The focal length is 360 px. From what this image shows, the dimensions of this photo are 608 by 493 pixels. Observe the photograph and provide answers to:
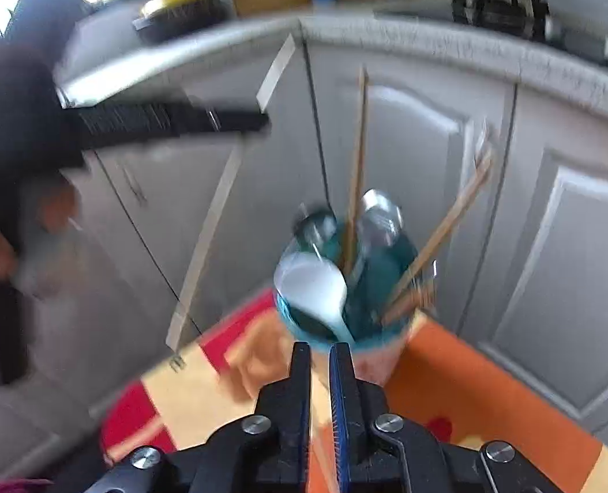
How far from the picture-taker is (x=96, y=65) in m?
0.821

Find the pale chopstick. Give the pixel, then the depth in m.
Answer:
(217, 213), 0.751 m

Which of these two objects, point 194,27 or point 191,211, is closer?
point 191,211

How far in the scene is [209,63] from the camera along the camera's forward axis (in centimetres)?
54.6

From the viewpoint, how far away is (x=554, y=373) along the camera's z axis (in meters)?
0.571

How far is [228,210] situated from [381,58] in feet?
1.467

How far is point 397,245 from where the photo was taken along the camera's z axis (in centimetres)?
30.0

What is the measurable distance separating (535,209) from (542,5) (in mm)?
439

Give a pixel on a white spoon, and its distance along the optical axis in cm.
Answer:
(315,288), 27.5 cm

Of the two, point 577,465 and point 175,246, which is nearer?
point 577,465

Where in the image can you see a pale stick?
(336,489)

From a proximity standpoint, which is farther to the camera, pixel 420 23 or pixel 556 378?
pixel 556 378

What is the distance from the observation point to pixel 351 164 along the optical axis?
0.790 meters

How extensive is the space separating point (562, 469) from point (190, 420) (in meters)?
0.392

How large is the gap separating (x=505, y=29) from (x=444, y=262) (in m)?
0.480

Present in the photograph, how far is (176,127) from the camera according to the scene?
130mm

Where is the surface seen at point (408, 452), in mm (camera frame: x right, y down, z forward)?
(22, 43, 63)

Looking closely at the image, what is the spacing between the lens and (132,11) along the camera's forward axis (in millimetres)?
816

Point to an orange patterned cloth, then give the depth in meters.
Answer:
[483, 409], 0.296 meters

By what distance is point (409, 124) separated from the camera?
58.6 cm

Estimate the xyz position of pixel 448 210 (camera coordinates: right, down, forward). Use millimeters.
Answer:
(269, -69, 624)
